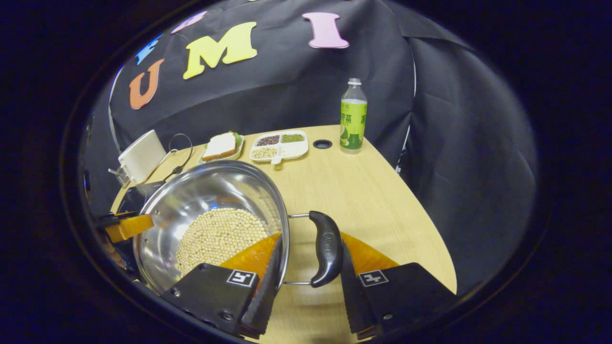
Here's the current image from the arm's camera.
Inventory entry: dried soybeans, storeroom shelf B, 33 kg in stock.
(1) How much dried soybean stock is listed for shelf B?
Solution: 33 kg
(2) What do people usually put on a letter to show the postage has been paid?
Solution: A stamp
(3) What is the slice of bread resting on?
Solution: The bread is resting on a plate on the table.
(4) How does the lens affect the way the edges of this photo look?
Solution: The wide fisheye-style lens curves the view, and the edges fade into a dark rounded border.
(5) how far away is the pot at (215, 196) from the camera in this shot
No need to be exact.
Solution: around 235 mm
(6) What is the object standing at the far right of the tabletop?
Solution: It is a clear plastic bottle with a green label.
